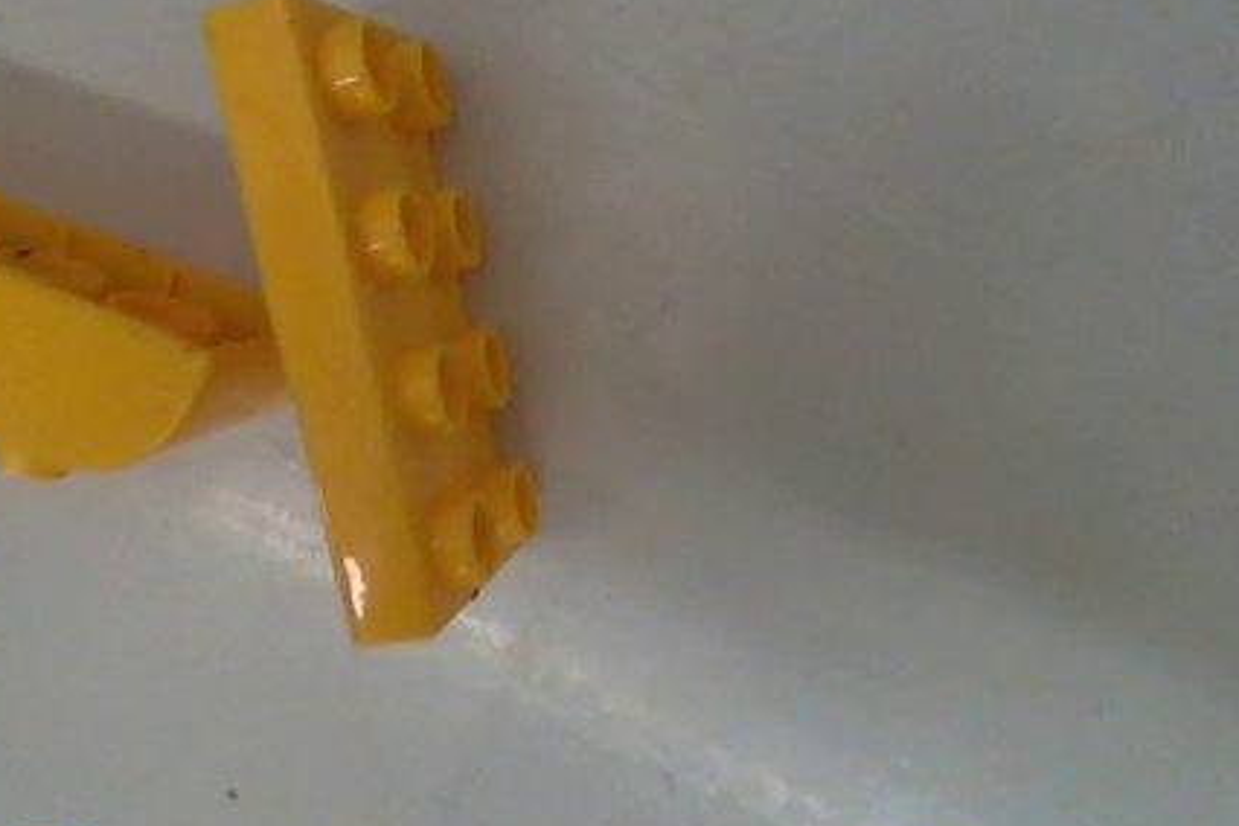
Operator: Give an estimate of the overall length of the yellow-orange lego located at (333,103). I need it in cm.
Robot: 6.1
